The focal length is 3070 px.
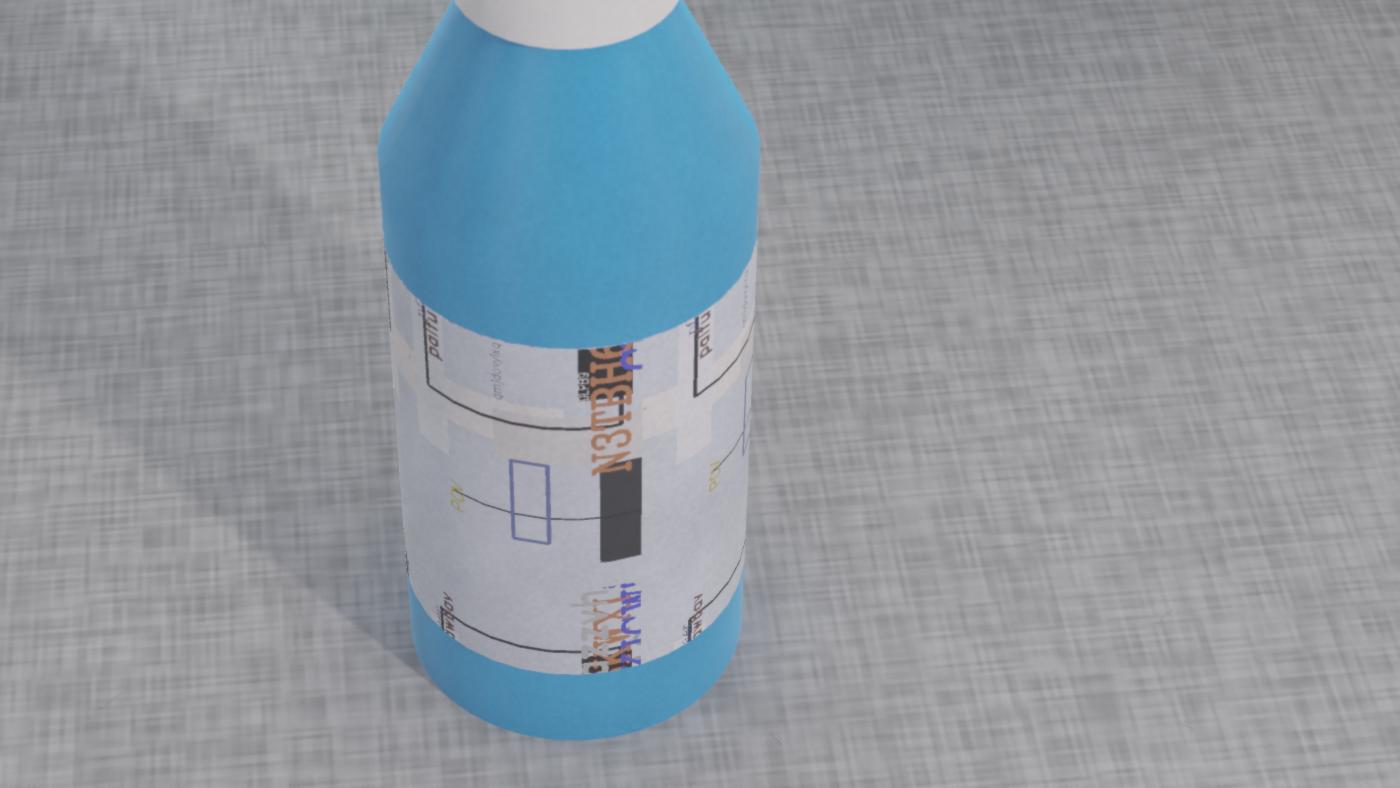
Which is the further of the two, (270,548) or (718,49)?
(718,49)

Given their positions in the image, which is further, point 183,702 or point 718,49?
point 718,49

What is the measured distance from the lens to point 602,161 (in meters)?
0.387

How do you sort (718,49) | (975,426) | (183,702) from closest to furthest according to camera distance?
(183,702), (975,426), (718,49)

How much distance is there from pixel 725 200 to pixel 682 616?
0.241 feet

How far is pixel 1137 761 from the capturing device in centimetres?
45.4

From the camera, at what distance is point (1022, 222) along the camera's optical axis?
0.543 metres

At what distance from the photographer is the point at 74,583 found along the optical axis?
0.476 metres

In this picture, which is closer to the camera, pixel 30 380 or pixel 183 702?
pixel 183 702

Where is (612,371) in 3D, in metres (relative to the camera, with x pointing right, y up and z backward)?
(-0.012, 0.003, -0.404)

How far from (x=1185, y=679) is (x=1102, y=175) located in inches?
4.72

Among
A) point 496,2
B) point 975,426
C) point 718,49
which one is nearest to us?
point 496,2

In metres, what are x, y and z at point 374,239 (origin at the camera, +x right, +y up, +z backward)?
(-0.057, 0.027, -0.536)

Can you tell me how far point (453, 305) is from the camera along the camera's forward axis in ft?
1.316

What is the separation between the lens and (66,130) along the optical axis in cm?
55.7

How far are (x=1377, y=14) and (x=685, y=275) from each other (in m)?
0.239

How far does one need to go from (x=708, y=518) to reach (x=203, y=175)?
6.10 inches

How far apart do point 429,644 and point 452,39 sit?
10.6 centimetres

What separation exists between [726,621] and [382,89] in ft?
0.508

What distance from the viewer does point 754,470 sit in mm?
497

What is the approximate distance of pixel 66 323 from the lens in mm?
519

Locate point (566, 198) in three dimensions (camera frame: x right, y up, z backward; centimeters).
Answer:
(-1.7, 2.5, -38.8)

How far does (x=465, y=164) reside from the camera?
1.281ft
